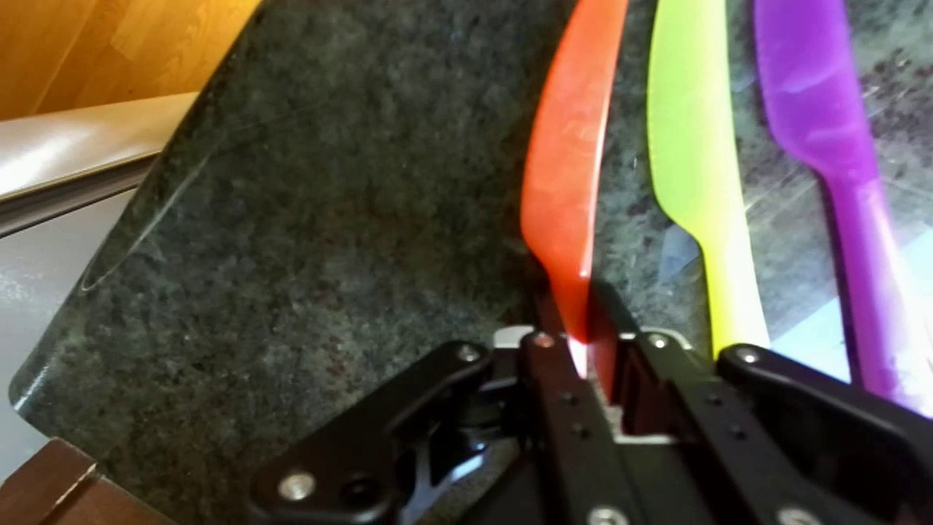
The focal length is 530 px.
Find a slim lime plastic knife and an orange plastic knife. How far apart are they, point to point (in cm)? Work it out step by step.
Slim lime plastic knife: at (691, 135), depth ≈ 14.9 cm
Orange plastic knife: at (565, 148), depth ≈ 14.6 cm
Offset across the image ≈ 3.6 cm
Depth offset = 14.9 - 14.6 = 0.3 cm
Straight-line distance = √(offset across the image² + depth offset²) = √(3.6² + 0.3²) = 3.6 cm
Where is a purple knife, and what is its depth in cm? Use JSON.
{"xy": [811, 90], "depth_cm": 14.2}
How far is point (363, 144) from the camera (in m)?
0.159
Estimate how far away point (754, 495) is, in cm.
7.2
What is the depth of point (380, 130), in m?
0.157
